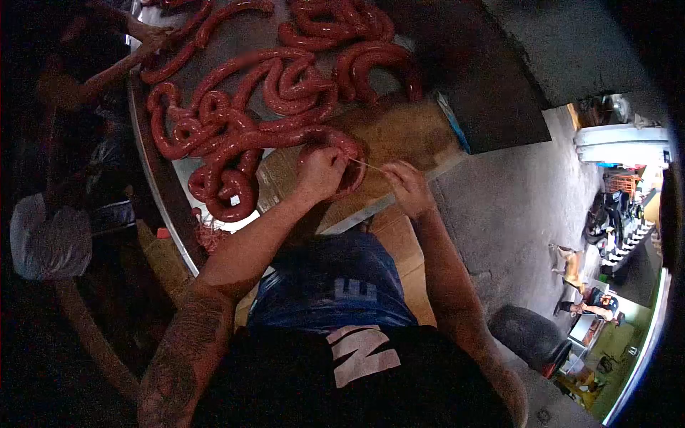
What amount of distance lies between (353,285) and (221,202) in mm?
374

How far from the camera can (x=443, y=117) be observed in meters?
0.542

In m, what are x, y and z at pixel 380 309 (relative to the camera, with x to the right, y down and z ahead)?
(0.054, 0.132, 0.299)

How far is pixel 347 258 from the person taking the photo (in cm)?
52.6

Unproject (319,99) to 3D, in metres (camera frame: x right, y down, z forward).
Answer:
(-0.059, -0.295, 0.483)

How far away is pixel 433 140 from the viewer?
54.1 centimetres

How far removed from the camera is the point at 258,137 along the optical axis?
1.540 feet

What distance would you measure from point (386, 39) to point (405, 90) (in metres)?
0.194

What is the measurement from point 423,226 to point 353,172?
0.632 ft

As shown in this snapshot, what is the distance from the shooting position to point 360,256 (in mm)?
531

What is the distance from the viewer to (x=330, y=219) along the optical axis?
0.521 meters

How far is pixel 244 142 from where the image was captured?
45.8 cm

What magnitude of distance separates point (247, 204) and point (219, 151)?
0.152m

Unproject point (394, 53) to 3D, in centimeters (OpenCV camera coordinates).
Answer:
(15.1, -48.4, 49.2)

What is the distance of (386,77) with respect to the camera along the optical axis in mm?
500

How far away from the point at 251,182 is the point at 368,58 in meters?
0.462

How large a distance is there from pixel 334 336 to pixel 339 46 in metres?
0.667

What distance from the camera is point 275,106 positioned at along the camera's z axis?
0.473 m
